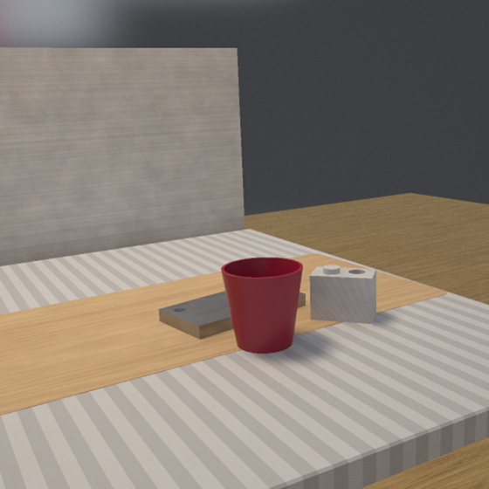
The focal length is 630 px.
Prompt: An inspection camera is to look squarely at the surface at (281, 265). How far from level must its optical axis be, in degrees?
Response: 9

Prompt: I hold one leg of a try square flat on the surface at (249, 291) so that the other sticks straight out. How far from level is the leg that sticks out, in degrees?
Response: 9

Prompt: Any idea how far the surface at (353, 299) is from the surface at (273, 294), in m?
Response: 0.140

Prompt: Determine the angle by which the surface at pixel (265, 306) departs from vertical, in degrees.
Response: 9

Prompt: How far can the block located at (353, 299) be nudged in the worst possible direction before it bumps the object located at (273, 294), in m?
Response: 0.050

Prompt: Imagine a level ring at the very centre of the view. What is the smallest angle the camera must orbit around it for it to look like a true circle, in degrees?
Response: 77

